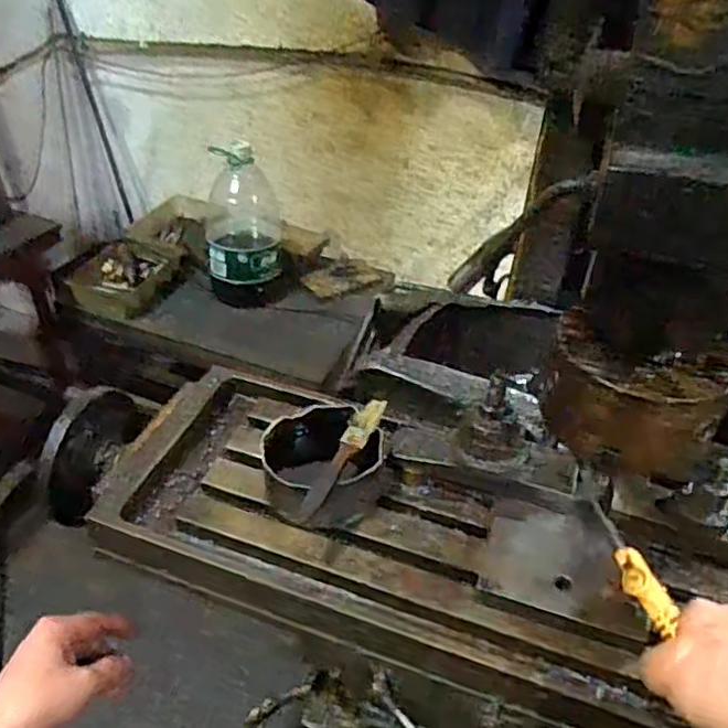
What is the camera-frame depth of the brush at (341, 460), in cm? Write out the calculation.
Edge pixels: (379, 400), (299, 522)
Real span across the line of sight ≈ 12.7 cm
Span in pixels = √((379 − 299)² + (522 − 400)²) = 146 px
Focal length ≈ 680 px
Distance = focal length × real span ÷ span in pixels = 680 × 12.7 ÷ 146 = 59.2 cm
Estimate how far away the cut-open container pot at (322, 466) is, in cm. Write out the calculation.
Edge pixels: (260, 457), (386, 457)
Real span across the line of sight ≈ 11.4 cm
Span in pixels = 386 − 260 = 126 px
Distance = focal length × real span ÷ span in pixels = 680 × 11.4 ÷ 126 = 61.5 cm
